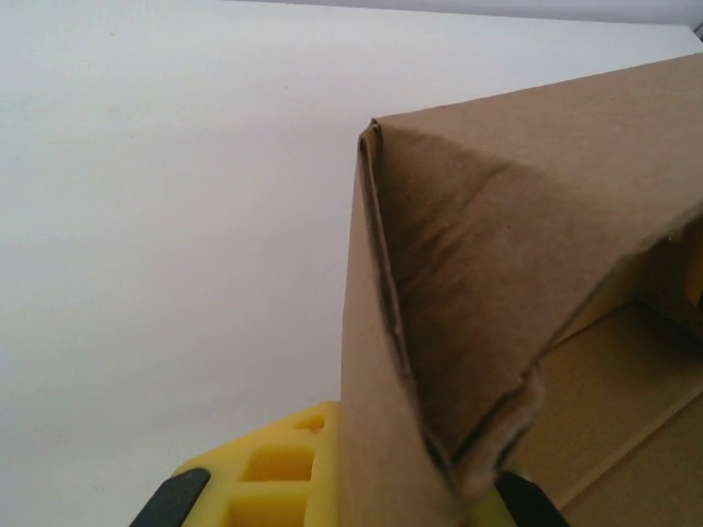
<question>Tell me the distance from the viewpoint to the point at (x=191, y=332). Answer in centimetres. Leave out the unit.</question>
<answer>22.3</answer>
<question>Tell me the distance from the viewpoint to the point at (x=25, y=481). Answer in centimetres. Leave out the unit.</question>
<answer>18.0</answer>
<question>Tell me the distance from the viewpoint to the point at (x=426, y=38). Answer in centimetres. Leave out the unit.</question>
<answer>38.7</answer>
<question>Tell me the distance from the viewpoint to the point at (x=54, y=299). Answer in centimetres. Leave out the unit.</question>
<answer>21.6</answer>
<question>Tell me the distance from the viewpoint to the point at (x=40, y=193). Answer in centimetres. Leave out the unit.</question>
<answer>24.2</answer>
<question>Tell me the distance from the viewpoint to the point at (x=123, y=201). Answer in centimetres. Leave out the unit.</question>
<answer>25.0</answer>
